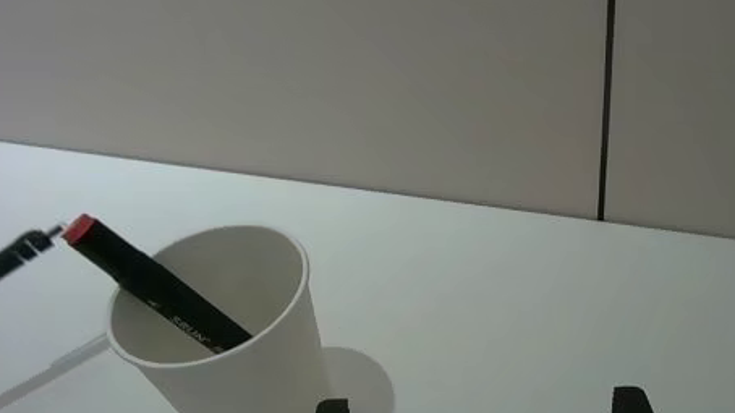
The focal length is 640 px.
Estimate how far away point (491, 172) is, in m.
0.47
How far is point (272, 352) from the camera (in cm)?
26.8
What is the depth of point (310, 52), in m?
0.45
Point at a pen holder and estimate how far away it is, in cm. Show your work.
Position in the image: (251, 395)
Edges: (175, 408), (308, 275)
Apparent span = √((308 − 175)² + (408 − 275)²) = 188 px
True span ≈ 7.9 cm
Distance = focal length × true span / apparent span = 640 × 7.9 / 188 = 26.9 cm
